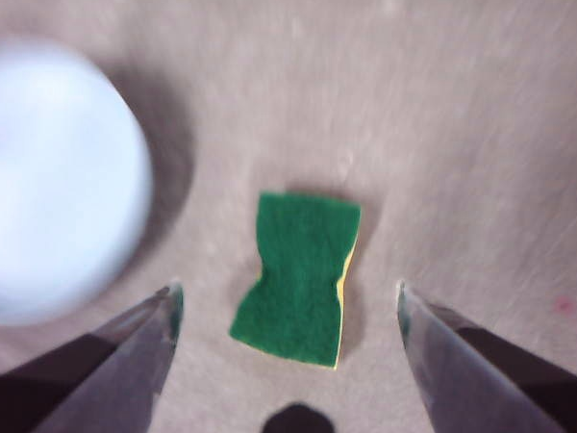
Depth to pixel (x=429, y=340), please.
3.7 in
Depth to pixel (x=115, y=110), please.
13.9 in
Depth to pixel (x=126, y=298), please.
12.5 in
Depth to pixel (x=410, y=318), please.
4.2 in
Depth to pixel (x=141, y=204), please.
12.9 in
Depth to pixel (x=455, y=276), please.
10.7 in
